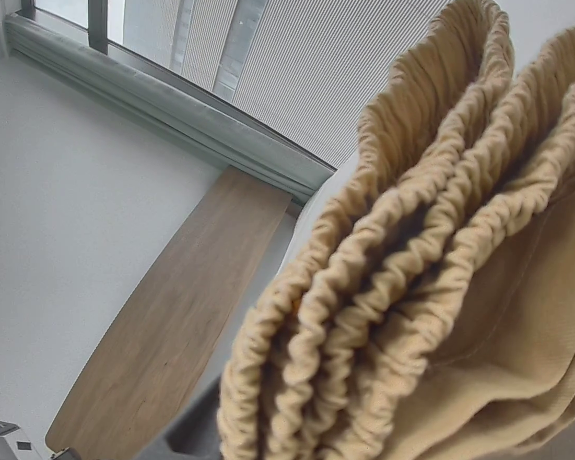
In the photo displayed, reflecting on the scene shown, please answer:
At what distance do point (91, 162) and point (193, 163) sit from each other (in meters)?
0.55

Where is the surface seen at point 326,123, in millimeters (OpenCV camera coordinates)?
(176, -483, 1171)

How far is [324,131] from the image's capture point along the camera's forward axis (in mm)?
1208

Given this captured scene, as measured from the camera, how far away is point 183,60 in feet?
3.88

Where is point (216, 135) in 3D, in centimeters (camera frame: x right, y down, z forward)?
(-34.6, -45.8, 125.2)

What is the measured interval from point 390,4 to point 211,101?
0.94 meters

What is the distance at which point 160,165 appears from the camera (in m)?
1.35

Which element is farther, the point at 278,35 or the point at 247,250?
the point at 247,250

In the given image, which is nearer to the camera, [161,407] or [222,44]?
[161,407]

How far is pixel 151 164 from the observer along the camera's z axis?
4.365 ft

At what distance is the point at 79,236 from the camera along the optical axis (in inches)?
40.69

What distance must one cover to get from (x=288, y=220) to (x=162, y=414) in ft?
3.51

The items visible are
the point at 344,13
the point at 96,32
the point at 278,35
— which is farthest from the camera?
the point at 96,32

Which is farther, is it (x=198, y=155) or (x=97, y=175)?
(x=198, y=155)

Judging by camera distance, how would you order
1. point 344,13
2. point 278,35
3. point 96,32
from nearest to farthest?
point 344,13, point 278,35, point 96,32

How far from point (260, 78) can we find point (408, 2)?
2.283 feet

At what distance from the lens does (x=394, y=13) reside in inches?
28.69

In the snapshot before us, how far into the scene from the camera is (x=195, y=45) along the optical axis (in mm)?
1096

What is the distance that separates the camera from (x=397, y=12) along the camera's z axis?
2.369ft

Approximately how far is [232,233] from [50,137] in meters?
1.16

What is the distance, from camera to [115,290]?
100.7cm

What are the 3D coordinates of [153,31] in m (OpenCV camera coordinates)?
(-0.693, -1.005, 1.088)

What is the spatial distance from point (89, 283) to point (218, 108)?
1.01 metres
